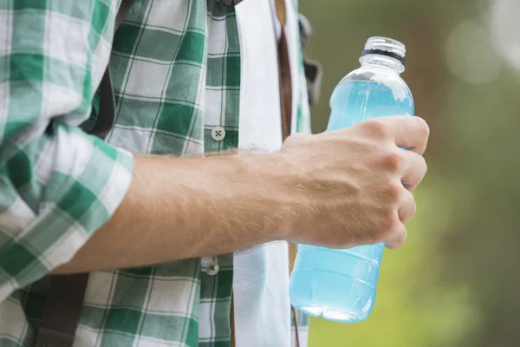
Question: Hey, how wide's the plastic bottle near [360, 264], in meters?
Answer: Approximately 0.061 m.

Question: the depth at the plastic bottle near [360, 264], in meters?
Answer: Approximately 0.698 m.

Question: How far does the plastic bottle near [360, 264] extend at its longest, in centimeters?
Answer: Approximately 21.0 cm.

